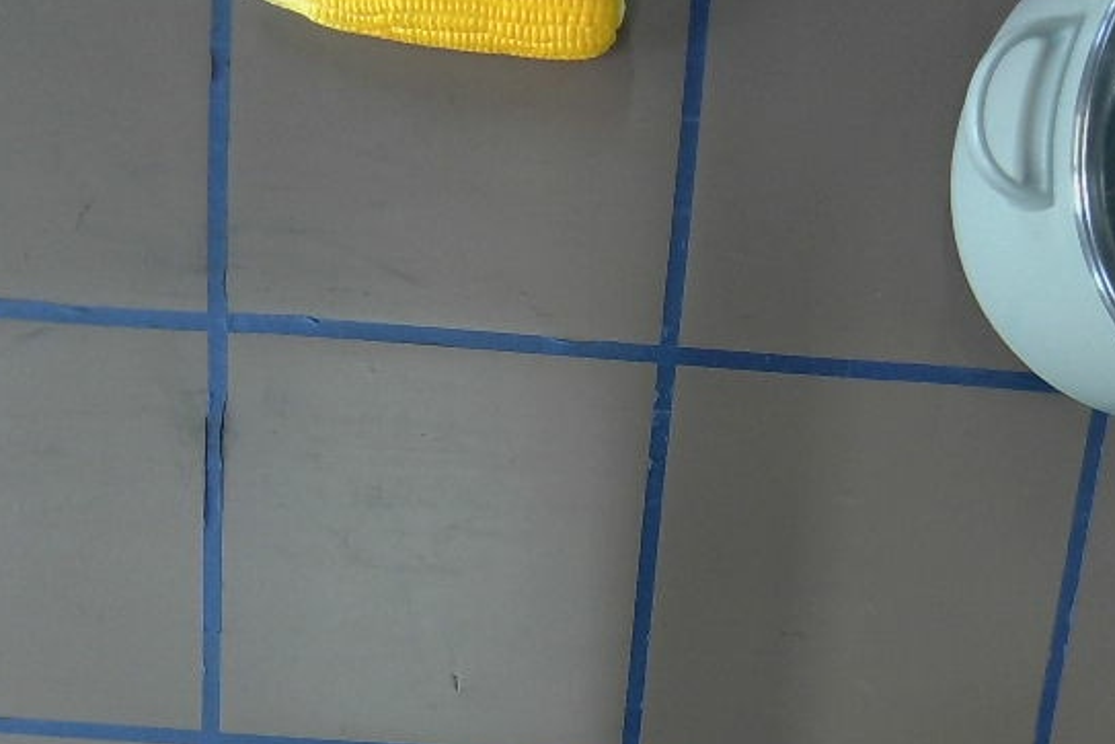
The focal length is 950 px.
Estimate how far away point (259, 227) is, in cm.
49.5
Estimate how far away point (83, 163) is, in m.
0.49
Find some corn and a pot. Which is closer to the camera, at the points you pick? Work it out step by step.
Corn: at (534, 15), depth ≈ 44.0 cm
Pot: at (1091, 136), depth ≈ 36.0 cm
Comparison: 36.0 < 44.0
Closer to the camera: pot
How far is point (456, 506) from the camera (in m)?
0.52
